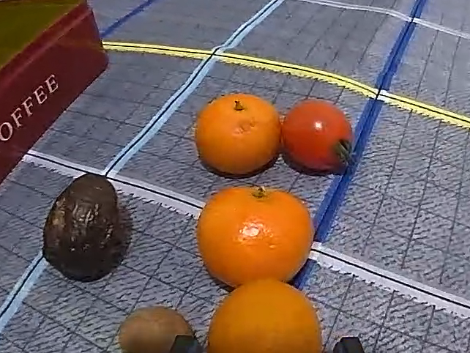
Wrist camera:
> In standard pixel coordinates, does the orange near [266, 332] have a larger x-coordinate than the dark brown fruit near [87, 230]?
Options: yes | no
yes
> With pixel rows counted downward from the top edge, which has the smaller row number, the dark brown fruit near [87, 230] or the orange near [266, 332]?
Options: the dark brown fruit | the orange
the dark brown fruit
> To swap the small red fruit near [315, 131] and the dark brown fruit near [87, 230], which way should someone at the camera slide the dark brown fruit near [87, 230], left or right?
Options: left | right
right
> Suppose you trimmed away the left half of the picture. Would most of the small red fruit near [315, 131] remain?
Options: yes | no
yes
> If someone denied that the orange near [266, 332] is nearer the camera than the small red fruit near [315, 131], would they be wrong or right?
Options: wrong | right
wrong
